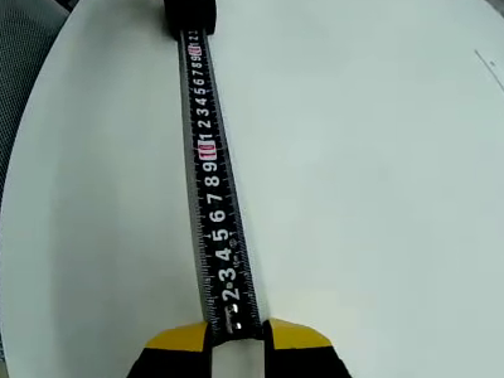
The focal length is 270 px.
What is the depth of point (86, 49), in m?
0.21
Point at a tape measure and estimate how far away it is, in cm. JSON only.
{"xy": [223, 260], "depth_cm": 12.5}
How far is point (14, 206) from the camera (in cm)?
15.0
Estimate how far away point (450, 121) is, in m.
0.17
